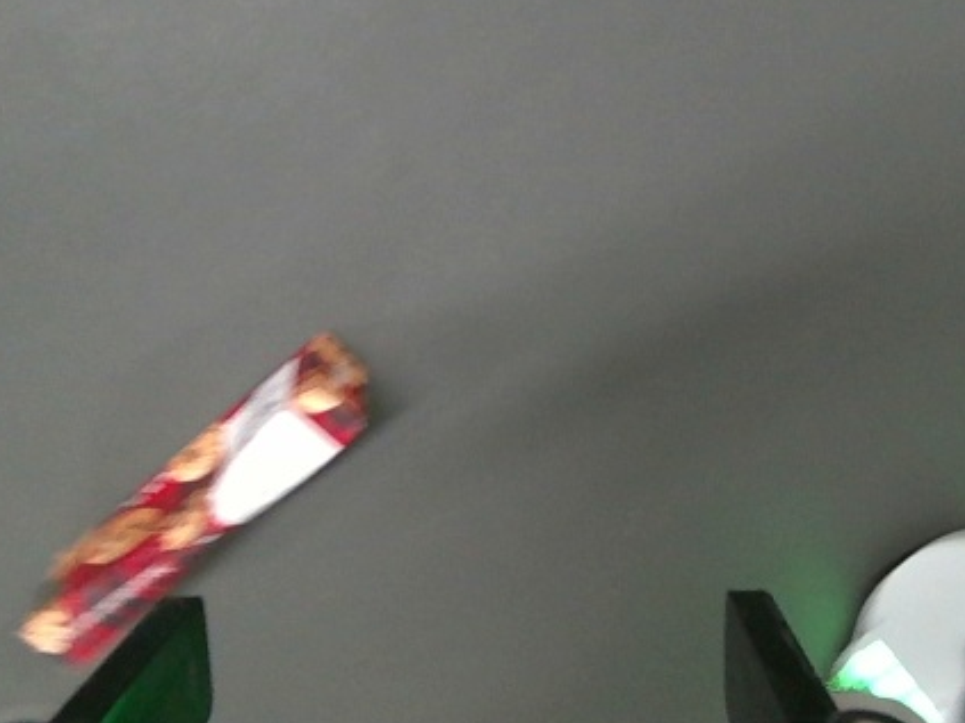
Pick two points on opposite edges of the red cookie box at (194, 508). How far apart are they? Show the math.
True size ≈ 26.2 cm
Endpoints: (32, 649), (363, 362)
Apparent size = sqrt((363 - 32)^2 + (649 - 362)^2) = 438 px
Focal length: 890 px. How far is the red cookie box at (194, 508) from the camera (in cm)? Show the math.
Distance = focal length * true size / apparent size = 890 * 26.2 / 438 = 53.2 cm
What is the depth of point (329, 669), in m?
0.644
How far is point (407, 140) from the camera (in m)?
0.545
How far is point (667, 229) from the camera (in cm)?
57.9
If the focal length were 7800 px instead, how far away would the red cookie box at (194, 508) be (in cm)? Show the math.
Distance = focal length * true size / apparent size = 7800 * 26.2 / 438 = 466.6 cm
